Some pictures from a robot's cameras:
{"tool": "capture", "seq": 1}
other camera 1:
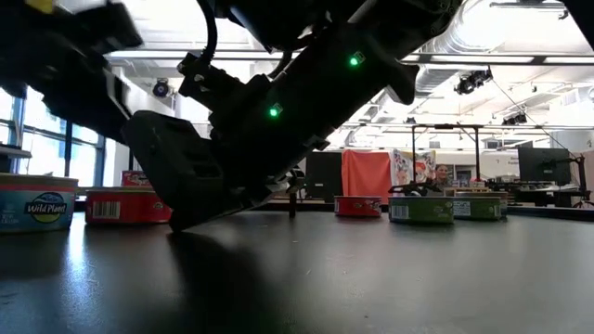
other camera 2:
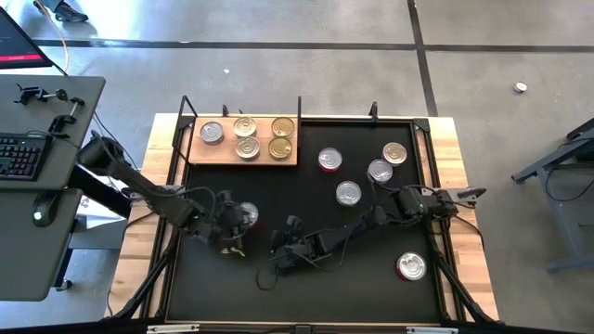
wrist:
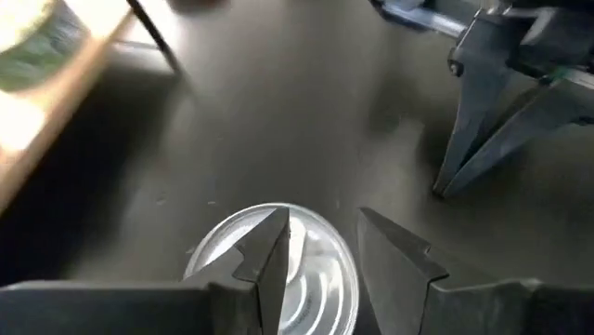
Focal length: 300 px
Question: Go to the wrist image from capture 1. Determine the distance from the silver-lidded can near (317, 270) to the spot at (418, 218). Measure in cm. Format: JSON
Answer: {"answer_cm": 7.0}

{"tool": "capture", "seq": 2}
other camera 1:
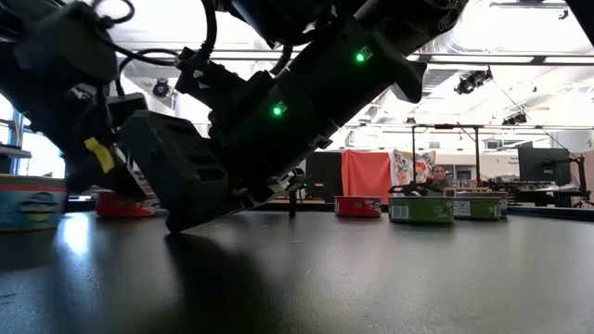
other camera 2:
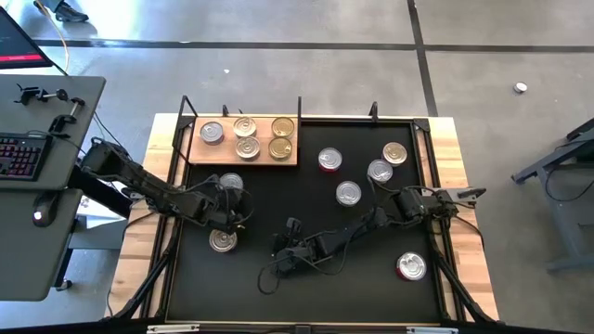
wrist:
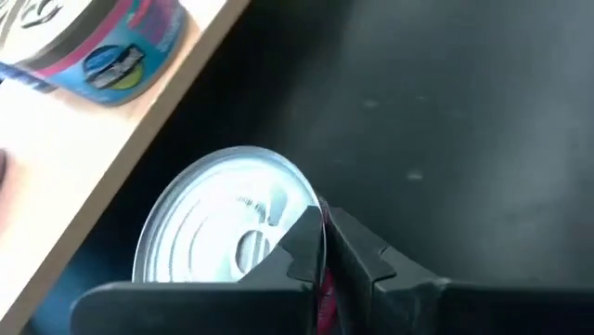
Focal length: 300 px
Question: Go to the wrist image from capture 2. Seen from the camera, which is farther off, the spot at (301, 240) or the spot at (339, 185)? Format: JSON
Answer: {"answer": "spot at (339, 185)"}

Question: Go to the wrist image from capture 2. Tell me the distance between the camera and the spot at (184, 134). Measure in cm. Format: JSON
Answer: {"answer_cm": 17.7}

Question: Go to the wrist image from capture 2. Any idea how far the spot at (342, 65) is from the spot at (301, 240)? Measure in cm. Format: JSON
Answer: {"answer_cm": 10.1}

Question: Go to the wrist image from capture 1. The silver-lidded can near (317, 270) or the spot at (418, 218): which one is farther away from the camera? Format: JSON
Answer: {"answer": "spot at (418, 218)"}

